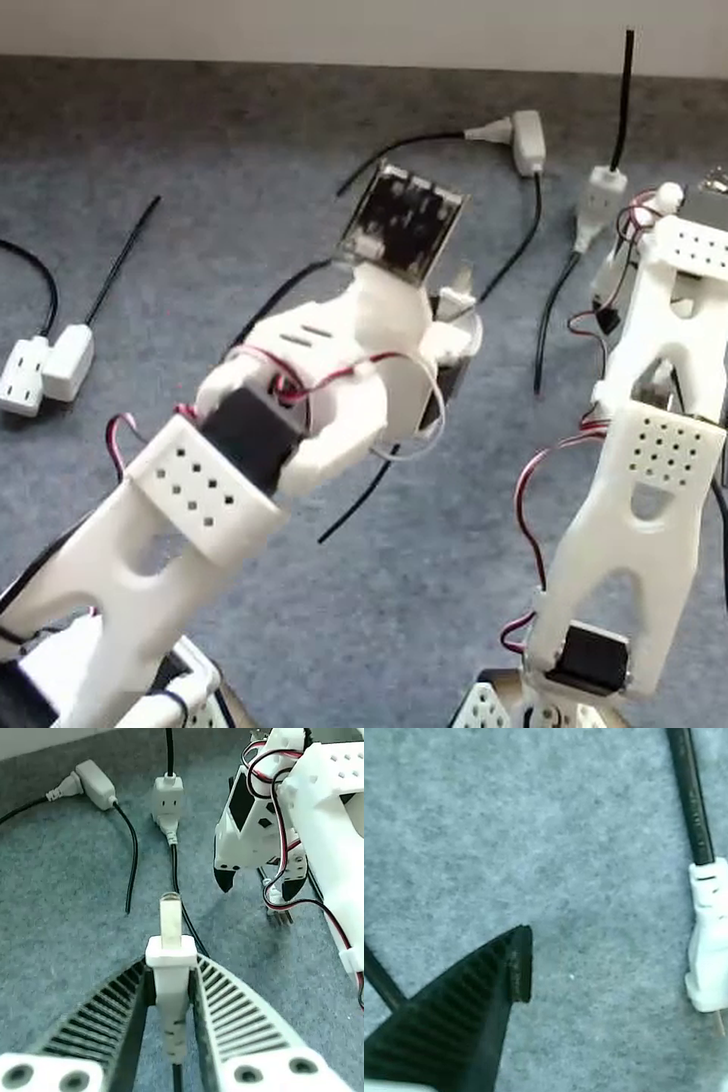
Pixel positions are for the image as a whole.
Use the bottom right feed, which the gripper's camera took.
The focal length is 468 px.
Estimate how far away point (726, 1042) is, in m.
0.146
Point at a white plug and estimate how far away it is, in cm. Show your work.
Position in the image: (718, 945)
Opposite edges: (722, 1008), (726, 860)
Span in pixels = √((726 - 722)² + (1008 - 860)²) = 148 px
Real span ≈ 4.0 cm
Depth = focal length · real span / span in pixels = 468 · 4.0 / 148 = 12.6 cm
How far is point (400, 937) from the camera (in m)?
0.135
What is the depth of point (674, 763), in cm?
11.4
